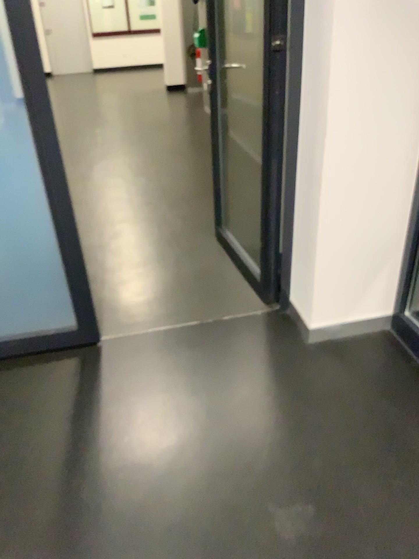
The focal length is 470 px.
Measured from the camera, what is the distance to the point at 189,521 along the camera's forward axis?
1428mm

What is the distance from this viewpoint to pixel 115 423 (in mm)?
1785

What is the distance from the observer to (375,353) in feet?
6.76

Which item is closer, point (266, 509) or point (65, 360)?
point (266, 509)

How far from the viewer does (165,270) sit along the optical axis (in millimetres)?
2807

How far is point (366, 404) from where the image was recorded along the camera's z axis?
5.92ft

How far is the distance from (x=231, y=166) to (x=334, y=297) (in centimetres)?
247

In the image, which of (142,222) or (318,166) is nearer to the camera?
(318,166)

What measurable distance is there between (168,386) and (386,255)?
1.09 m

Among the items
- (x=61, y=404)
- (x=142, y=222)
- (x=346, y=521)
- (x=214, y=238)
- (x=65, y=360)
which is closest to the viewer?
(x=346, y=521)

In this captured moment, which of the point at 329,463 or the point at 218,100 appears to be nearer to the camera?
the point at 329,463

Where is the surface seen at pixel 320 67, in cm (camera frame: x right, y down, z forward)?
(39, -71, 164)

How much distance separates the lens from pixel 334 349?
6.91ft

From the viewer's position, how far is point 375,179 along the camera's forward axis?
184 cm

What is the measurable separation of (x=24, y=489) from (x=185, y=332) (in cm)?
98

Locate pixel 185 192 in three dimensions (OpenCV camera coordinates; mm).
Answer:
(-196, -690, 4000)

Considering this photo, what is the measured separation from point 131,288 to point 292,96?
132cm

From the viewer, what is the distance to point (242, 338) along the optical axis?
2211mm

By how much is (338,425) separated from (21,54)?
1721 millimetres

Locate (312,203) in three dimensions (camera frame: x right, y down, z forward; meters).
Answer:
(0.41, -0.28, 1.87)

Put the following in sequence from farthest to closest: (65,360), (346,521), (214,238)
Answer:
(214,238) → (65,360) → (346,521)

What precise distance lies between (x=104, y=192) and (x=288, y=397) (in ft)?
9.21

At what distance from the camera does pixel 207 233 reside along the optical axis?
3.25m
